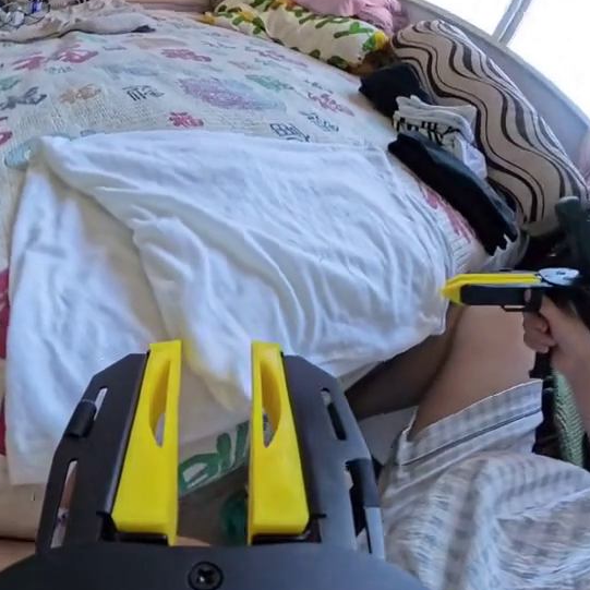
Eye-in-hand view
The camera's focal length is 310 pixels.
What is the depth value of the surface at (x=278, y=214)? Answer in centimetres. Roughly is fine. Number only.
31
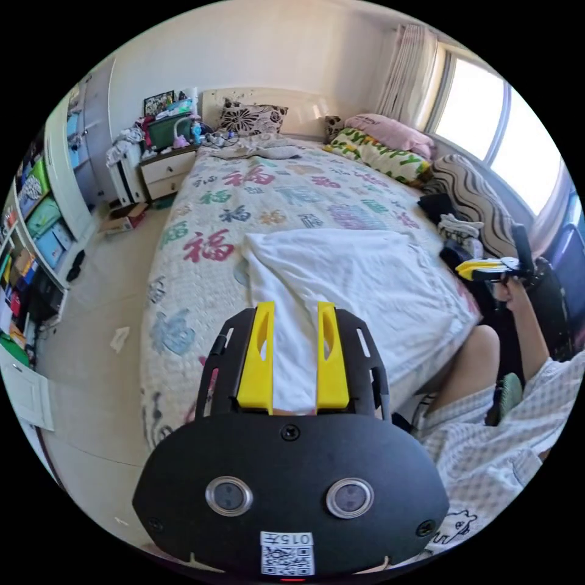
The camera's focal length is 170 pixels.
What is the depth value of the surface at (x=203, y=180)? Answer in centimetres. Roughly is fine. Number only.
59
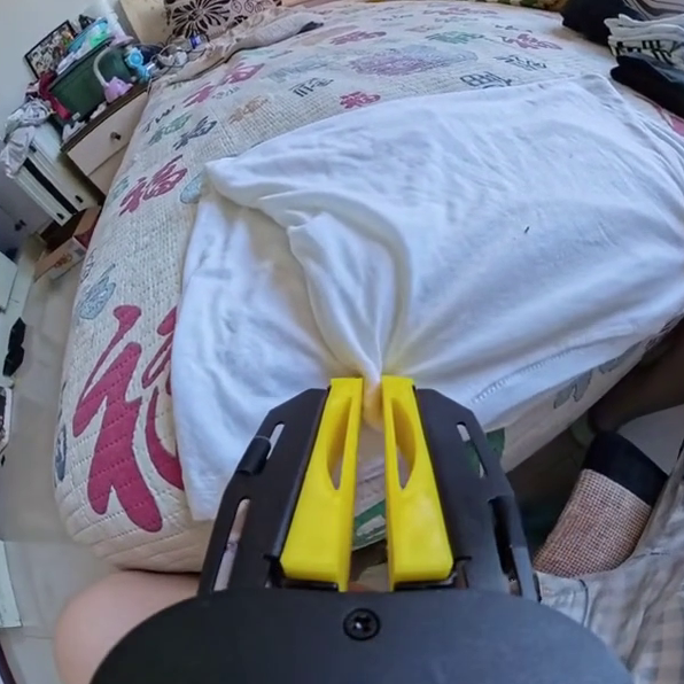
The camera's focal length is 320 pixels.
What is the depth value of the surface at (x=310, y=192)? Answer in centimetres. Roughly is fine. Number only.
23
